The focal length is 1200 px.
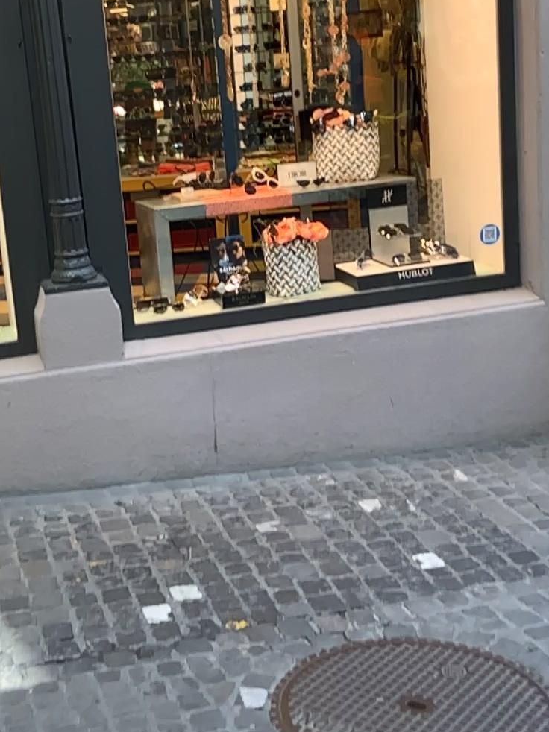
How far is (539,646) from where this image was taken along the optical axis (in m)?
3.41

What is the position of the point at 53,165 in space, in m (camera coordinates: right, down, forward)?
(-0.82, -0.74, 4.38)

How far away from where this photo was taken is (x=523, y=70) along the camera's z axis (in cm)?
474

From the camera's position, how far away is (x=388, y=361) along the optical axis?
4.81 metres

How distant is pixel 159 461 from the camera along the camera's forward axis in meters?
4.65

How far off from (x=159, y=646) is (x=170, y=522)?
0.87 meters

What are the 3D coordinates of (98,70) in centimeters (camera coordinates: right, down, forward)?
(-66, -110, 437)

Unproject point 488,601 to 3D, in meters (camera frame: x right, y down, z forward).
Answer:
(0.65, 0.71, 3.69)

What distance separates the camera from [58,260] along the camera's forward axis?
14.7ft

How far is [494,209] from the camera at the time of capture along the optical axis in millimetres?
4982

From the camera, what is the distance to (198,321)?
4.73 metres

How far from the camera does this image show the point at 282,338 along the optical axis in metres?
4.67

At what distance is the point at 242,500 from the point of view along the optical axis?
447 cm
